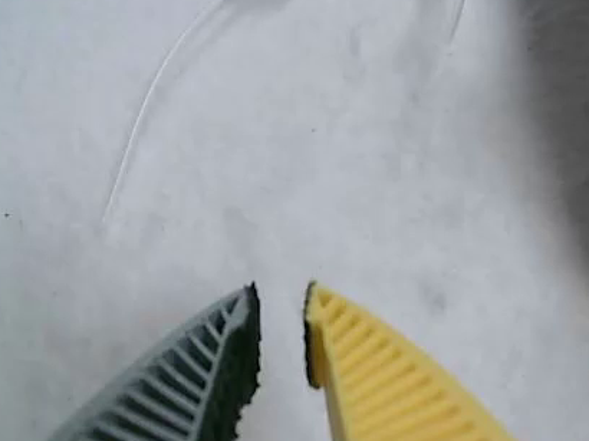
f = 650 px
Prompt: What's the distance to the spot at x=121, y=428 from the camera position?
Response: 97mm

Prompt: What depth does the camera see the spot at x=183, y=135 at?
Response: 214mm

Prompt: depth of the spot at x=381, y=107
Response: 202mm

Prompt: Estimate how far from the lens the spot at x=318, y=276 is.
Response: 186mm

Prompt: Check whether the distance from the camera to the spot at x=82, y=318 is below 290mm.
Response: yep

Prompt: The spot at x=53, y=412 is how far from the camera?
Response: 189mm

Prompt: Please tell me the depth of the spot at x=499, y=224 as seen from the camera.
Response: 180mm

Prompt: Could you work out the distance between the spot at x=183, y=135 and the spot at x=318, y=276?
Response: 68mm

